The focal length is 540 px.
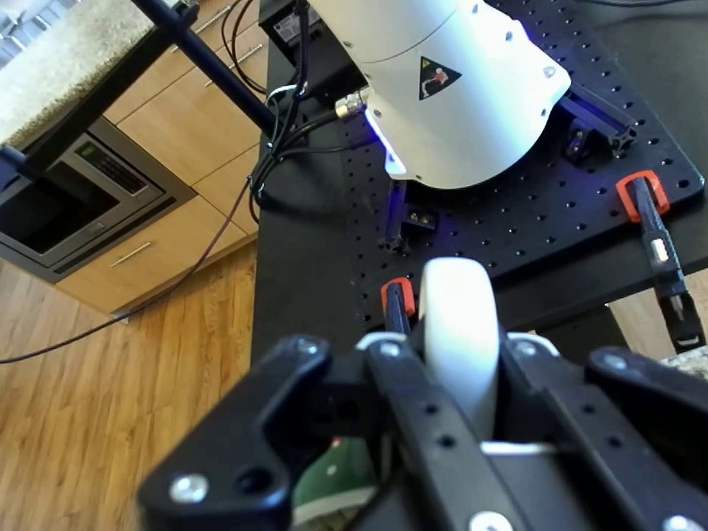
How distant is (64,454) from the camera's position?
6.801ft

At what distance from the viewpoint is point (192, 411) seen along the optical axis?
5.937 ft

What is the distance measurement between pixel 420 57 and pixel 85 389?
7.474ft

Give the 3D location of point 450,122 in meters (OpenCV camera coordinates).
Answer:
(0.079, -0.118, 0.448)

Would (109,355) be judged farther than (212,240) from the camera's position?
Yes

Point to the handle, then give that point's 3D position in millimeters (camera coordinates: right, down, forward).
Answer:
(462,324), at (26, 14, 129)

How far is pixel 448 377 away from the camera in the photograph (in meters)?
0.121

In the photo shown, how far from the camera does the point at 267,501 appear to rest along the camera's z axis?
0.085 metres

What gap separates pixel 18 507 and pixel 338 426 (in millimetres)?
2484

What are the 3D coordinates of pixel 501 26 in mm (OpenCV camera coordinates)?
(117, -190, 431)

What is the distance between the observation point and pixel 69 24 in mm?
2130

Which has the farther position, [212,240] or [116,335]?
[116,335]

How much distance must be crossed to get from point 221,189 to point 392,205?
1.432 meters

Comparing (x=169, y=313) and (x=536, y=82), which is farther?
(x=169, y=313)

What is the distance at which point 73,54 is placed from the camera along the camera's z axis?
1792 millimetres

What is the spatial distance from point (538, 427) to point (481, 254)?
382 mm

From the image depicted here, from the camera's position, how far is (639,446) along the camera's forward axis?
88mm

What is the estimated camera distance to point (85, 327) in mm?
2580
